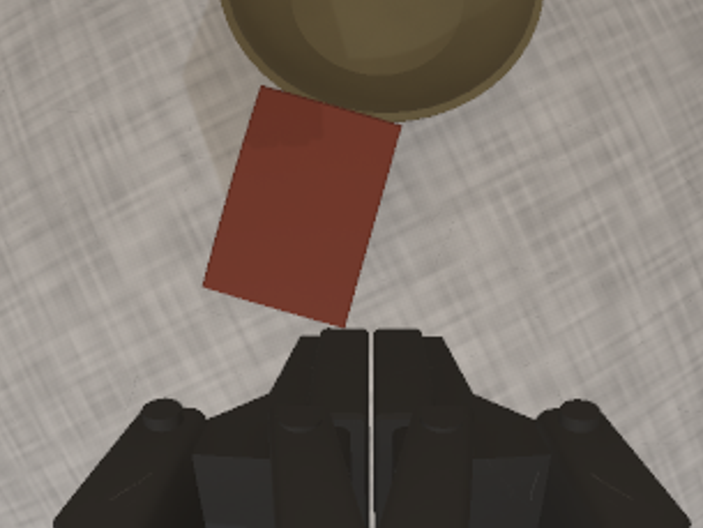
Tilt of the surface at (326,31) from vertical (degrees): 90°
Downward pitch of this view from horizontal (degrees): 86°
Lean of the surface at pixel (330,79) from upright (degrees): 46°
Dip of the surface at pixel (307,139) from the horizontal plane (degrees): 0°
